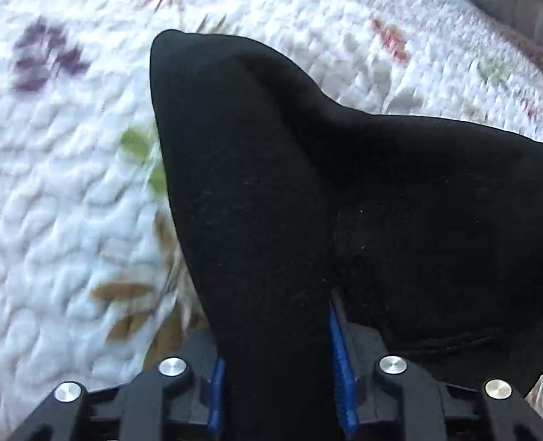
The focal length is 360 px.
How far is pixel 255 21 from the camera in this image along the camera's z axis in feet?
0.972

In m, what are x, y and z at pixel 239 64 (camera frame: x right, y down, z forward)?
(-0.014, -0.065, 0.136)

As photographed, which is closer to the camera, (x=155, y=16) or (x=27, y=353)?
(x=27, y=353)

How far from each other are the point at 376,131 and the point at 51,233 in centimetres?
17.8

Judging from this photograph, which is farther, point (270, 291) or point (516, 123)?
point (516, 123)

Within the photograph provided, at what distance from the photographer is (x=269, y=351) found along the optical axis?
0.335ft

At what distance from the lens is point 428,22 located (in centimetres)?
44.9

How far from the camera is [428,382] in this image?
2.90 inches

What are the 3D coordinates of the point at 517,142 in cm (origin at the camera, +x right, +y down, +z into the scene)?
(16.0, -4.9, 18.4)

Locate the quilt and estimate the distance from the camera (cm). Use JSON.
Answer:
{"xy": [23, 162], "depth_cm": 17.2}

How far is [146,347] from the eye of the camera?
0.553 ft

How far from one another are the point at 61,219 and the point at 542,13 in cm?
94.2

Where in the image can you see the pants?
(340, 220)

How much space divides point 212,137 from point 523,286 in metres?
0.186

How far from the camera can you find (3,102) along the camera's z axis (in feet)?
0.571

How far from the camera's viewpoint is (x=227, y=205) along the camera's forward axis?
11.6 centimetres

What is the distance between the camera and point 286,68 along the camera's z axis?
0.147m

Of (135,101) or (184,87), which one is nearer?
(184,87)

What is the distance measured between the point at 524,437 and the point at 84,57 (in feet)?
0.989
